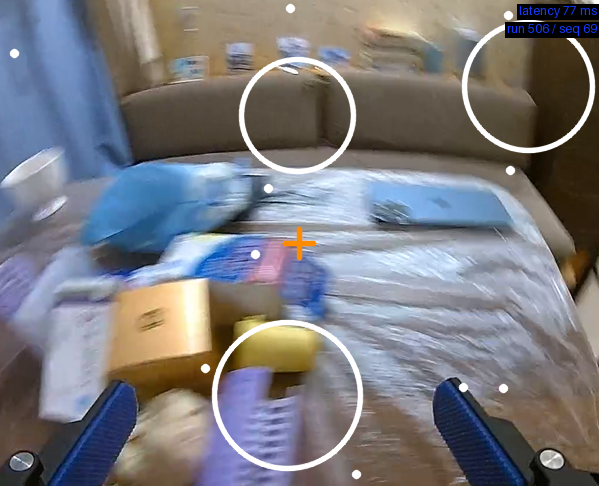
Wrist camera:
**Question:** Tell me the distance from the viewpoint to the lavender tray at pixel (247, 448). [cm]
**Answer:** 16.7cm.

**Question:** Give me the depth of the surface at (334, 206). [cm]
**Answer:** 34.7cm.

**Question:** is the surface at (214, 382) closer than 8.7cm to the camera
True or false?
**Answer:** False.

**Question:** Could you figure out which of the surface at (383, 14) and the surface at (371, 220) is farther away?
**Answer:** The surface at (383, 14).

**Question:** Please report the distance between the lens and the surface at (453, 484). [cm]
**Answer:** 14.2cm.

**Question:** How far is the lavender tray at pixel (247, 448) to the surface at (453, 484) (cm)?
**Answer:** 11.1cm.

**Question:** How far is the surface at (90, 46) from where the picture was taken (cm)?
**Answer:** 120.7cm.

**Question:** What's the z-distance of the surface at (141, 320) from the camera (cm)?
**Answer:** 18.6cm.

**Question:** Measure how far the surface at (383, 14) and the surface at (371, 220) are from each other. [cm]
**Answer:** 150.0cm.

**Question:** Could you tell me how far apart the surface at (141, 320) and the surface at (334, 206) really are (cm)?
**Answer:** 21.6cm.

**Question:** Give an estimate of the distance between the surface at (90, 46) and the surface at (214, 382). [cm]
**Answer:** 162.4cm.

